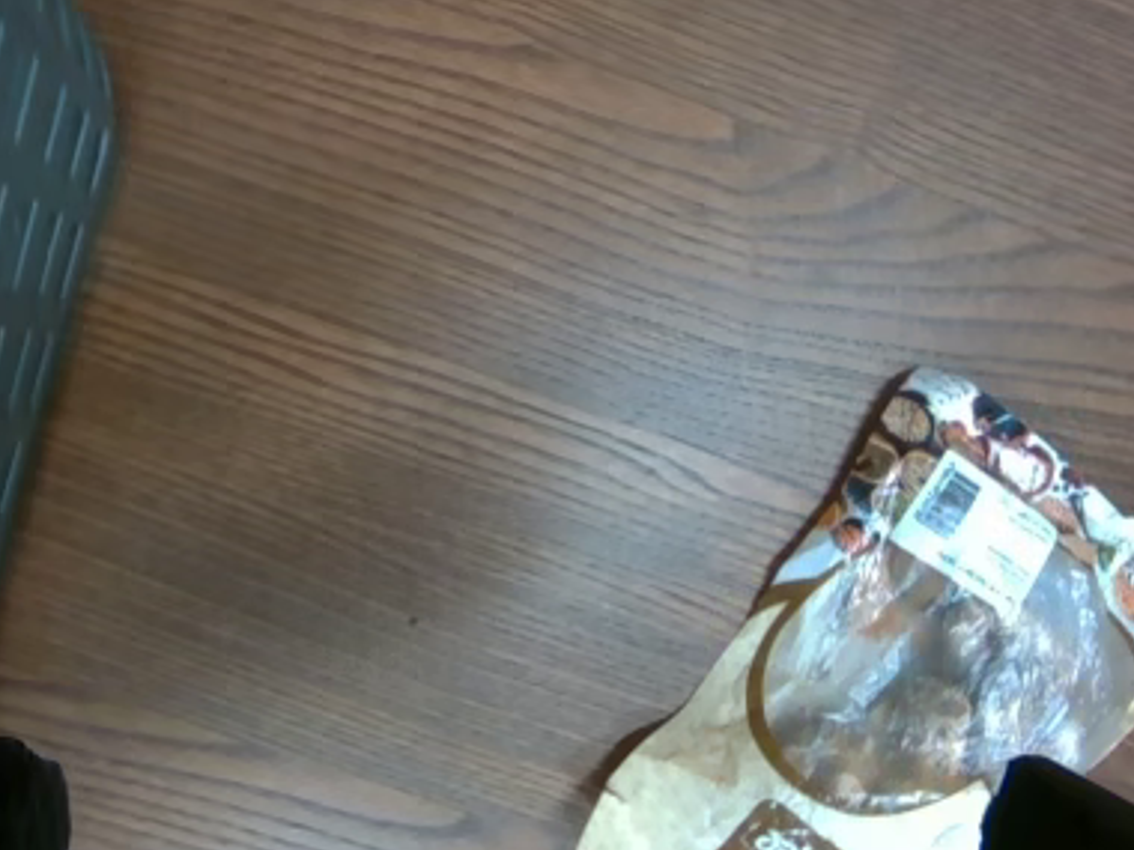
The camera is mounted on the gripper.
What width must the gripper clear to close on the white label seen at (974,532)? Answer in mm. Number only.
48

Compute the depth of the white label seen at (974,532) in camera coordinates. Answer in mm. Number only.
346

